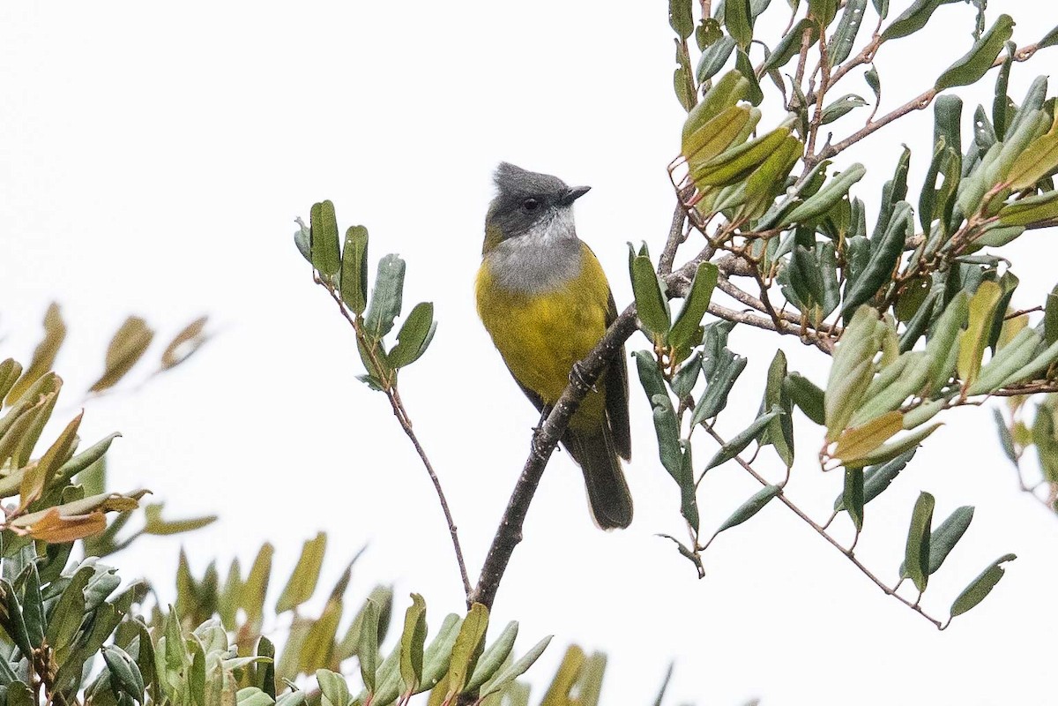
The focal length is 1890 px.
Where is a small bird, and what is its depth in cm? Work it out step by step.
Location: (555, 324)
Edge pixels: (504, 162), (622, 527)
Size in the image = √((622 − 504)² + (527 − 162)²) = 384 px
Physical size ≈ 13.5 cm
Distance = focal length × physical size / size in the image = 1890 × 13.5 / 384 = 66.4 cm
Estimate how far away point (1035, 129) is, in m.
0.327
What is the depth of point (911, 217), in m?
0.348
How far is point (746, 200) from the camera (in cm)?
35.6
